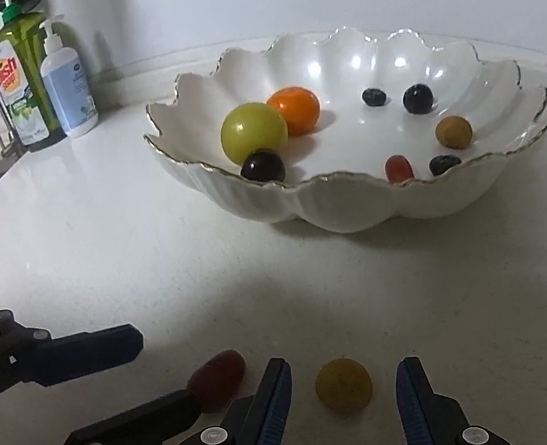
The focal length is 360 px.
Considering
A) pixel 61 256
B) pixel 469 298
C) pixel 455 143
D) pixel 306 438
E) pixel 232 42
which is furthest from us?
pixel 232 42

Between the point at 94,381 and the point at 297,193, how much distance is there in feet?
0.486

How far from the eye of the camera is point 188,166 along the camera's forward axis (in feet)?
0.559

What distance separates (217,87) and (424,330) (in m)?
0.269

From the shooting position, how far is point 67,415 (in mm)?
155

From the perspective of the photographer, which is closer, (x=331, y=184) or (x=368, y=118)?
(x=331, y=184)

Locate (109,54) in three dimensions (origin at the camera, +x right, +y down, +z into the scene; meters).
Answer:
(-0.263, -0.263, 0.480)

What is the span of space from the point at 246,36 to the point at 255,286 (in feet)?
1.129

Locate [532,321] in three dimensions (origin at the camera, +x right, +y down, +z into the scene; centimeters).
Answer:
(12.7, 4.7, 14.0)

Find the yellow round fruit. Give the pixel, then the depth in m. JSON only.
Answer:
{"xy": [344, 386], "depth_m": 0.126}

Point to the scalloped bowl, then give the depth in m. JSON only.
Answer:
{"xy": [414, 206], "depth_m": 0.158}

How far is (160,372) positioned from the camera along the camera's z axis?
16.6cm

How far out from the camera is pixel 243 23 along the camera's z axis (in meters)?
0.399

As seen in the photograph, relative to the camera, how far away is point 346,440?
0.124 meters

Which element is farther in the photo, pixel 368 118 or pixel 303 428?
pixel 368 118

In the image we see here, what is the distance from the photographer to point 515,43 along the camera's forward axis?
11.73 inches

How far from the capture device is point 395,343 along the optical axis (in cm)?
15.2

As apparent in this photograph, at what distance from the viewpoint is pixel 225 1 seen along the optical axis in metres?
0.385

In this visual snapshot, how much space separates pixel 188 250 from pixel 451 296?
0.160 m
